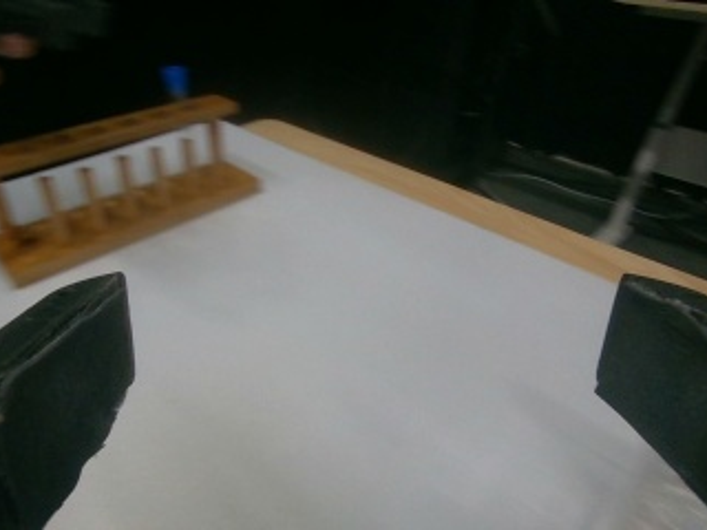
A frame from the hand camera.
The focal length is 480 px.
Who's closer to the camera, the point at [140, 135] or the point at [473, 418]? Answer in a sentence. That's the point at [473, 418].
From this vantage point, how far off is the point at [47, 438]? I need it in meters. Answer in a sentence. It's 0.06 m away.
What depth would a depth sensor at the camera report for the point at [332, 65]? I need it in meters. Tell me briefly. Approximately 1.56 m.
Depth ordering question: the point at [641, 36] in front of the point at [456, 82] relative to the camera? (yes/no) No.
The point at [529, 85] is how far from the camera? I need it in meters. Tell me briefly. 1.93 m.
